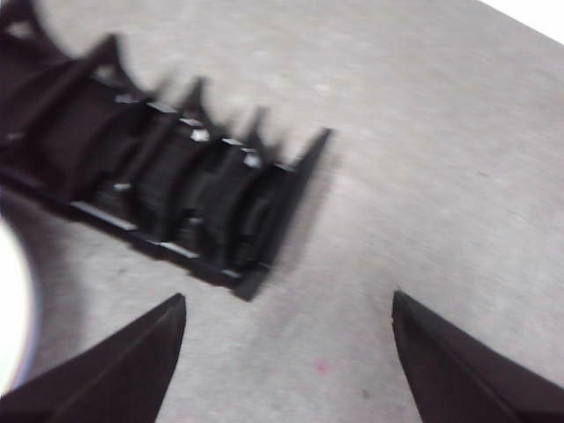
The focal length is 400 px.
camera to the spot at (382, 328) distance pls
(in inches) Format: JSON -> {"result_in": 12.3}
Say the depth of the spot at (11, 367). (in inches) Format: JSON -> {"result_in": 9.1}
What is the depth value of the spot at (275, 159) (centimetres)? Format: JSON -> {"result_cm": 32.4}
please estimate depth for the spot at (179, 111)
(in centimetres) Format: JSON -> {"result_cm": 26.8}
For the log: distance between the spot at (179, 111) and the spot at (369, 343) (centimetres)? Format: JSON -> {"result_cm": 21.9}
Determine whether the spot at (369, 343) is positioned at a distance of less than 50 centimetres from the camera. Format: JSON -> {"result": true}
